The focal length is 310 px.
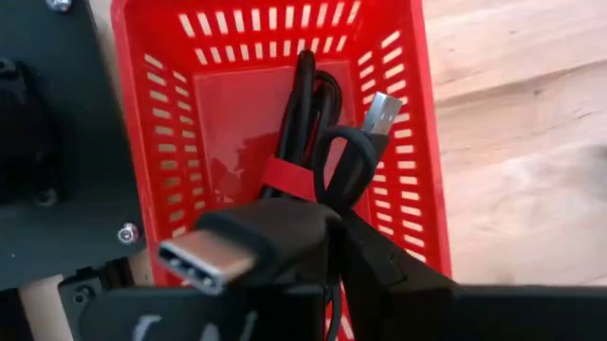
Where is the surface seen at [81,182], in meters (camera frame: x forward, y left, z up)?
(0.138, 0.102, -0.004)

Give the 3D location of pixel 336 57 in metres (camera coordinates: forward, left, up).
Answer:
(0.168, -0.017, 0.064)

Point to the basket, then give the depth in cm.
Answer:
[180,113], 14.5 cm

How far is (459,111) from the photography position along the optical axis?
183 mm

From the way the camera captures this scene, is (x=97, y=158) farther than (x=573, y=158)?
No

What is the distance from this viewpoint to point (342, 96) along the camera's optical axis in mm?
173

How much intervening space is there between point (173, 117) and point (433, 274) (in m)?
0.12

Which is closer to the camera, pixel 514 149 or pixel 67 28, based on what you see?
pixel 67 28

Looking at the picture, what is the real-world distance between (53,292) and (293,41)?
175 mm

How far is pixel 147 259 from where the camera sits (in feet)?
0.53

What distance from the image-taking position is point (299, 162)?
0.14 meters

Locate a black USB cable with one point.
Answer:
(313, 162)

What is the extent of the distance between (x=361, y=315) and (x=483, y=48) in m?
0.18

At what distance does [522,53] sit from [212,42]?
181 millimetres

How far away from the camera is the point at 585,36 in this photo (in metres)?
0.19

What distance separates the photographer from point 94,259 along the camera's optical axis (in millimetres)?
142

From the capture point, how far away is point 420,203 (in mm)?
132

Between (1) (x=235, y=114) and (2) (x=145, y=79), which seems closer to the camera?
(2) (x=145, y=79)

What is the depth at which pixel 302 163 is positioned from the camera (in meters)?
0.14
